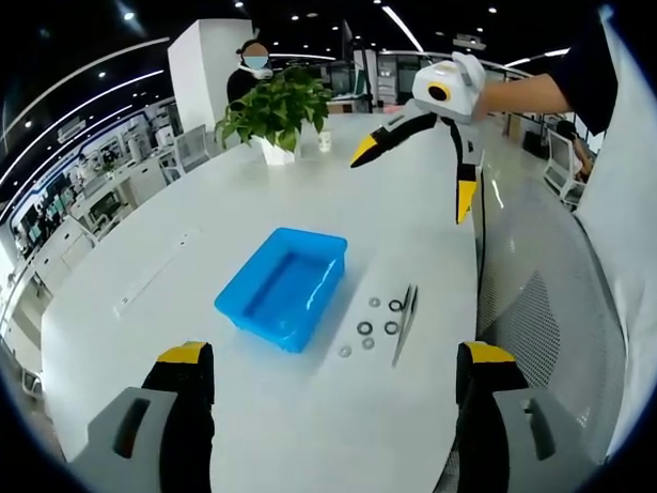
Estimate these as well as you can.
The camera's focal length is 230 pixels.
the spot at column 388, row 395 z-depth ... 19.6 cm
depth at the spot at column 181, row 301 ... 32.4 cm
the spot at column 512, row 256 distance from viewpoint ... 26.0 cm
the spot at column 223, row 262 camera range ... 38.9 cm
